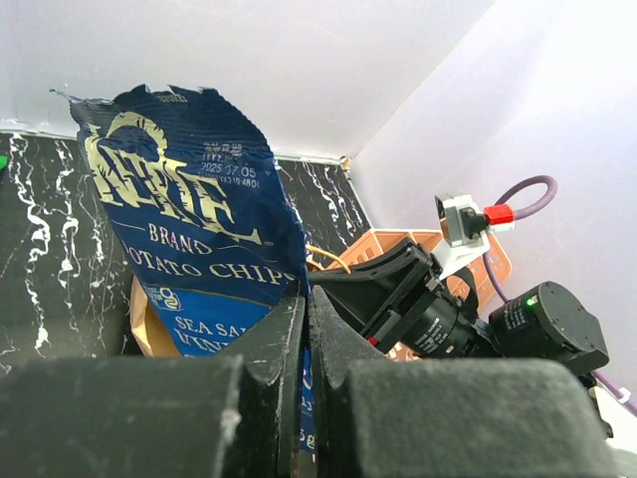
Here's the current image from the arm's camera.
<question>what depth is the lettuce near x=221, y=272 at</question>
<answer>Not in the image</answer>
<question>Find a dark blue potato chips packet and give the pixel.</question>
<answer>x=199, y=229</answer>
